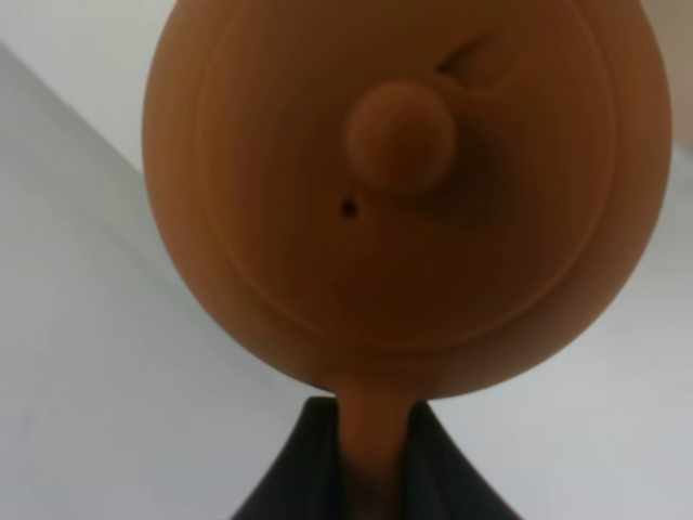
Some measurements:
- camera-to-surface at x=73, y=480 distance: 30.6 centimeters
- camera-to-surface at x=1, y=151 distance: 34.5 centimeters
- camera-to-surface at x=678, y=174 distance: 20.1 centimeters
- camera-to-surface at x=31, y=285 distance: 33.0 centimeters
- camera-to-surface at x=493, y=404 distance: 31.3 centimeters
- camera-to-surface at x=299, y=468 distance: 9.4 centimeters
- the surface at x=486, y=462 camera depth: 34.5 centimeters
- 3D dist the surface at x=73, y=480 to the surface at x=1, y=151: 17.2 centimeters
